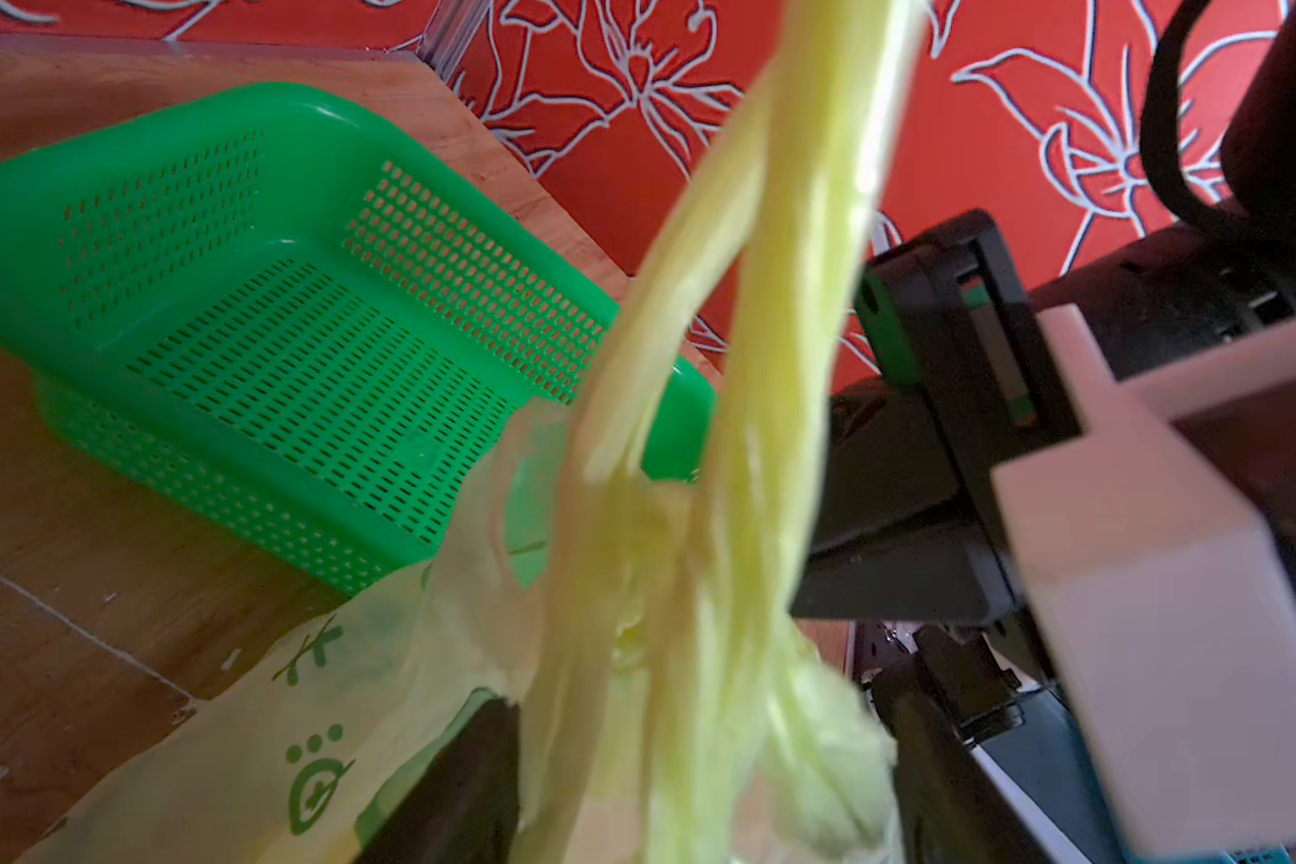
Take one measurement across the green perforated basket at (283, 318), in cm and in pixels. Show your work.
Physical size ≈ 24.4 cm
Edges: (125, 473), (399, 130)
Size in pixels = √((399 − 125)² + (473 − 130)²) = 439 px
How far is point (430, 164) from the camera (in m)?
0.43
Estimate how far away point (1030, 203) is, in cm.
66.3
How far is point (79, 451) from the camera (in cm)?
28.8
